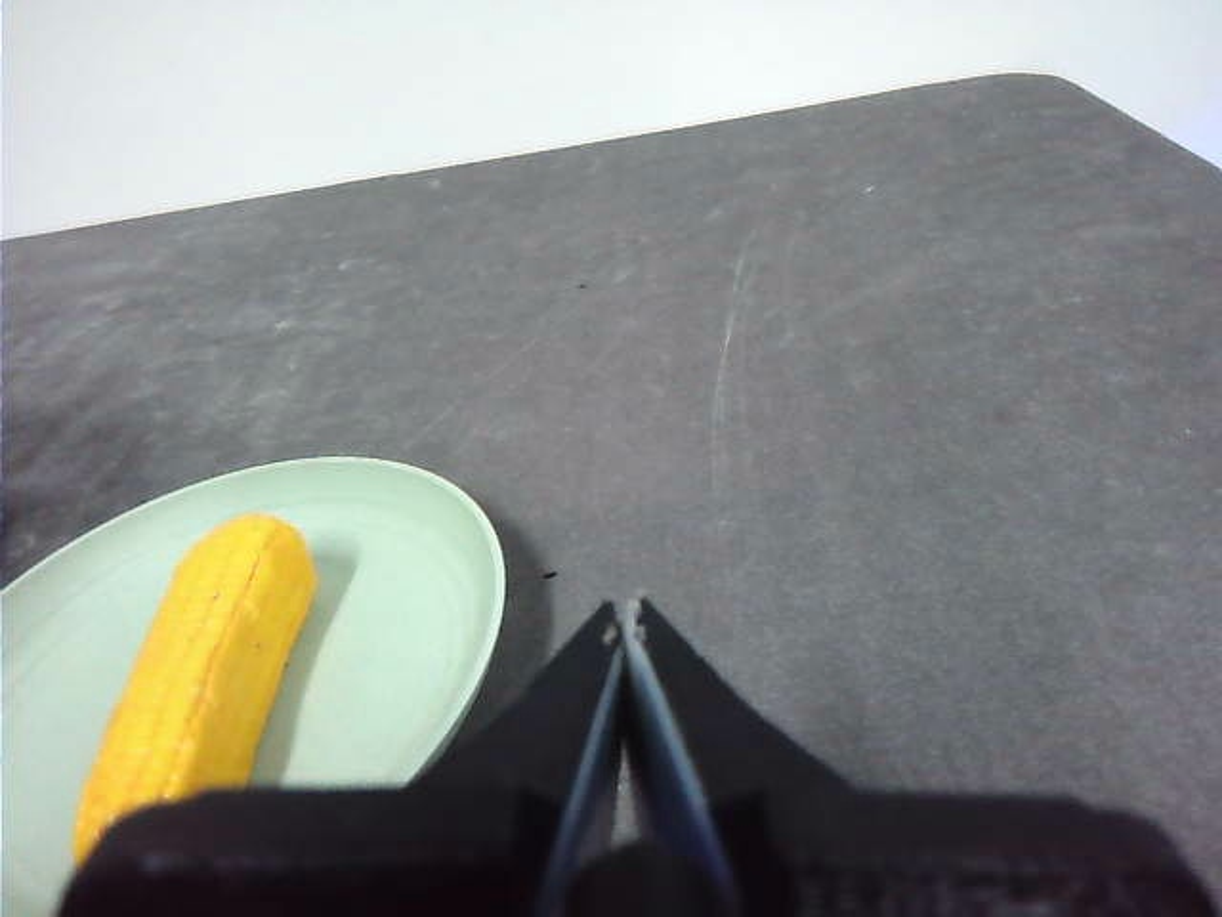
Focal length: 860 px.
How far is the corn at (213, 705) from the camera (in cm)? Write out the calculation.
Real size ~ 4.1 cm
Edges: (130, 673), (265, 725)
Size in pixels = sqrt((265 - 130)**2 + (725 - 673)**2) = 145 px
Depth = focal length * real size / size in pixels = 860 * 4.1 / 145 = 24.3 cm
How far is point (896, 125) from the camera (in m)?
0.657
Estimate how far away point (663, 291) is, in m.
0.490
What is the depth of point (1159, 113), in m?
0.704
